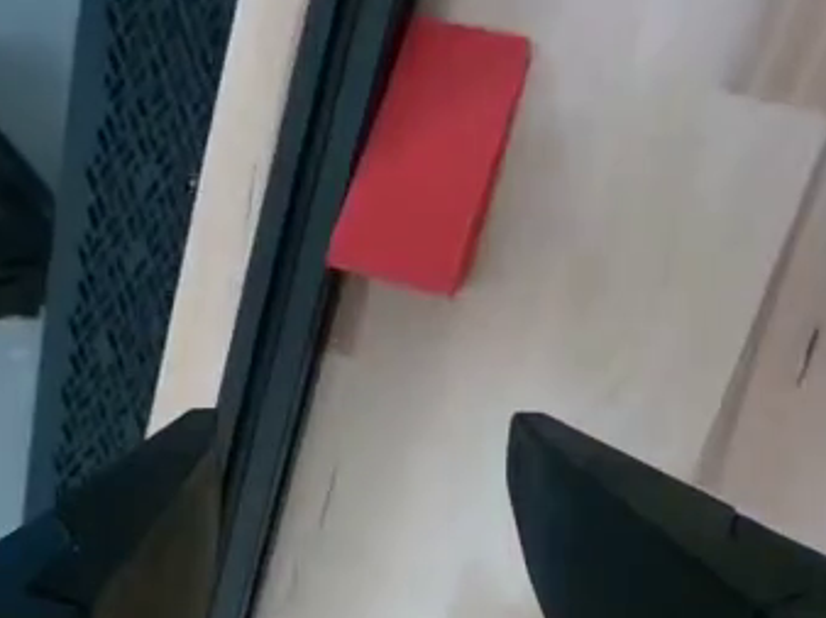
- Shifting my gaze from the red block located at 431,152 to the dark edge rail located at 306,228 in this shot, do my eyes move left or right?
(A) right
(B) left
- B
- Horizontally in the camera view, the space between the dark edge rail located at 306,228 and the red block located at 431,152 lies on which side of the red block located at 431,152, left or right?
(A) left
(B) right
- A
